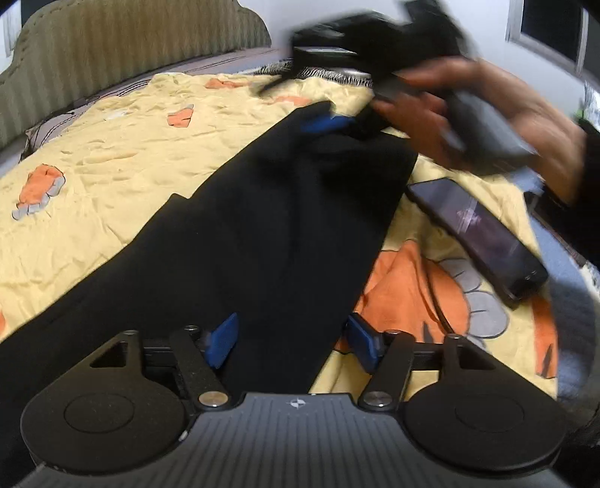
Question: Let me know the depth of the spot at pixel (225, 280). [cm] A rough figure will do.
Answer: 17 centimetres

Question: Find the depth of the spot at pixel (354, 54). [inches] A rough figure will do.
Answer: 6 inches

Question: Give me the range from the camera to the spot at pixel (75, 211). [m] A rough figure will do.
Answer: 0.23 metres

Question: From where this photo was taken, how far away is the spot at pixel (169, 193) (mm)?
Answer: 246 millimetres

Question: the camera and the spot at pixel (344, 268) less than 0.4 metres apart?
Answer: yes

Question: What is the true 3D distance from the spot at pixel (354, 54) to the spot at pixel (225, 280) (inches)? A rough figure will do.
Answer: 7 inches

